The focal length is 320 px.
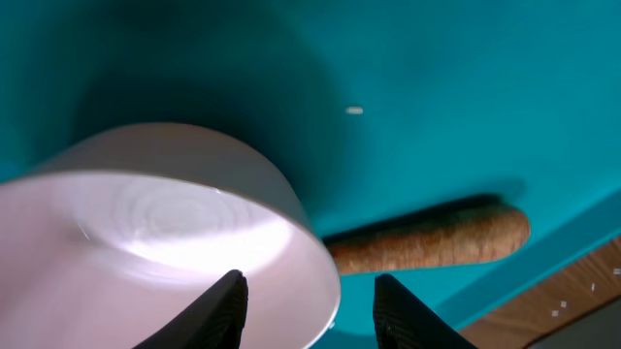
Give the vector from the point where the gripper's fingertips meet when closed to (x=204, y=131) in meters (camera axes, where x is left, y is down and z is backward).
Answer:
(0.036, -0.049, -0.012)

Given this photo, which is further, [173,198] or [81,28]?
[173,198]

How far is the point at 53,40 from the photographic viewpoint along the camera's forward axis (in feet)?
0.308

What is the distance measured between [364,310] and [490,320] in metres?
0.121

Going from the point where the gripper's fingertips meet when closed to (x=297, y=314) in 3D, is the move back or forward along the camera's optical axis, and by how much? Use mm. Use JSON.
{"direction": "forward", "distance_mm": 45}

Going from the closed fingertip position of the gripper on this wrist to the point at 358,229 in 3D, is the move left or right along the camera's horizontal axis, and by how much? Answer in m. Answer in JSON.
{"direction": "right", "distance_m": 0.025}

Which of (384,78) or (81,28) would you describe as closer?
(81,28)

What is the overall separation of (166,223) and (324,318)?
0.078 m

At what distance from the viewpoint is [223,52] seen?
103mm

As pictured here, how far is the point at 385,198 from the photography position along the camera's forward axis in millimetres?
152

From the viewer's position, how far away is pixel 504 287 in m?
0.201

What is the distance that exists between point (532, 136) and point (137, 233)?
7.16 inches

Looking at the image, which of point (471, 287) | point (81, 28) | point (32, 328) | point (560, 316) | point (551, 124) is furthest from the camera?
point (560, 316)

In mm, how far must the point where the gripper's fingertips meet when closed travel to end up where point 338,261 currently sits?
67

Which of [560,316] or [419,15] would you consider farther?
[560,316]

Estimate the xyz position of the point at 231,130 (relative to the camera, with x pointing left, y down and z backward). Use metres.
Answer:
(0.030, -0.017, -0.119)

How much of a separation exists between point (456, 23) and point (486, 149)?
6.2 cm

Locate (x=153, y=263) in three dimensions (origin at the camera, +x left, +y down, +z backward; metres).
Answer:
(0.074, 0.041, -0.146)

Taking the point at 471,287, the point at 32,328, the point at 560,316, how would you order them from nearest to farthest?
the point at 32,328
the point at 471,287
the point at 560,316

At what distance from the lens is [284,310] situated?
14.5 cm

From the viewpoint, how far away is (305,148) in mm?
129

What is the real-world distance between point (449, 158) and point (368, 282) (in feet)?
0.306

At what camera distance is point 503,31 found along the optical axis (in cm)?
11.2

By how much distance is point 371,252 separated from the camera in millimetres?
157

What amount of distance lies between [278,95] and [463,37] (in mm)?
69

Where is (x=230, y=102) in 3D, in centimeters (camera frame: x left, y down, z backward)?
(2.9, -2.6, -11.3)

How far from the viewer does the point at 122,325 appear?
5.29 inches
